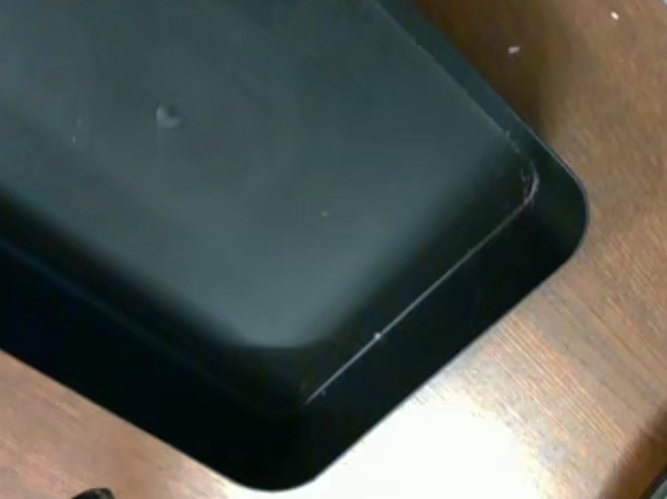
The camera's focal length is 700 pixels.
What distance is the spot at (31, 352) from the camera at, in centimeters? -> Approx. 27.9 centimeters.
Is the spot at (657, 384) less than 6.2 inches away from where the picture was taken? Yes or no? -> No.
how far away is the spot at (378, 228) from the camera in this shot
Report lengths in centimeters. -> Approx. 28.7 centimeters.
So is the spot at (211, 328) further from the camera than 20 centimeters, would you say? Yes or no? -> Yes.
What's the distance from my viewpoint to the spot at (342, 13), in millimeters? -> Approx. 251 millimeters.
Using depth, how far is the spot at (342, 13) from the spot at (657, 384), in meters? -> Approx. 0.228 meters.
